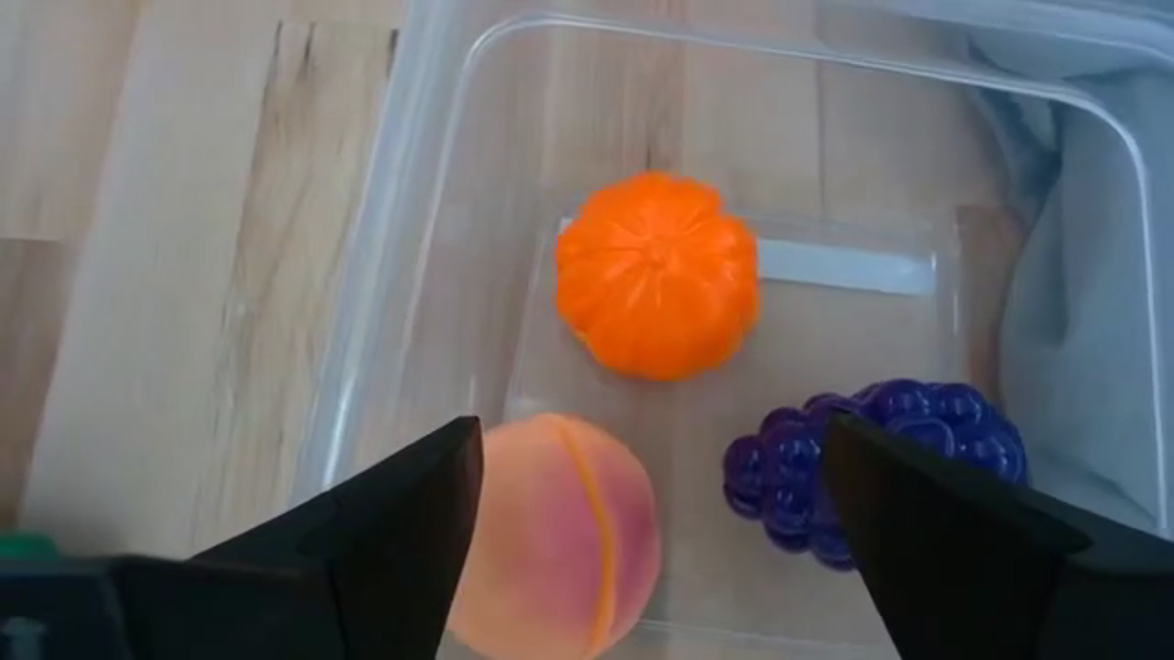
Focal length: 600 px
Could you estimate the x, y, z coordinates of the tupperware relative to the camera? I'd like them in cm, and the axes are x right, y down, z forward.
10.8, -6.3, 18.9
